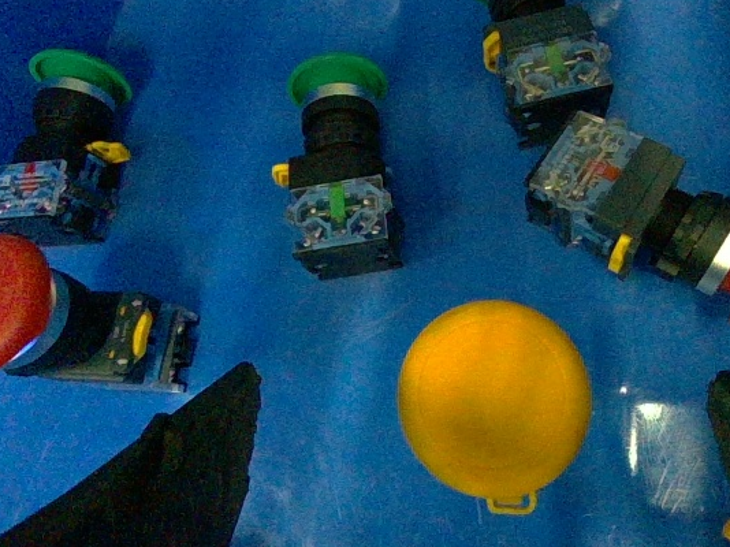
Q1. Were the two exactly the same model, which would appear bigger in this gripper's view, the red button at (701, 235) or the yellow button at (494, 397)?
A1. the yellow button

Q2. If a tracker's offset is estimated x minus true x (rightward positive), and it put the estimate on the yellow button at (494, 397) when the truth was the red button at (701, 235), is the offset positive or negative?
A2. negative

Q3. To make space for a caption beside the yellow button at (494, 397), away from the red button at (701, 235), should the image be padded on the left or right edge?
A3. left

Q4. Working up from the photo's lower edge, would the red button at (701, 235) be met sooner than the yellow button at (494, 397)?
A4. no

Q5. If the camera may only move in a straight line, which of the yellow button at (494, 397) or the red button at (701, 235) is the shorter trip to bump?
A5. the yellow button

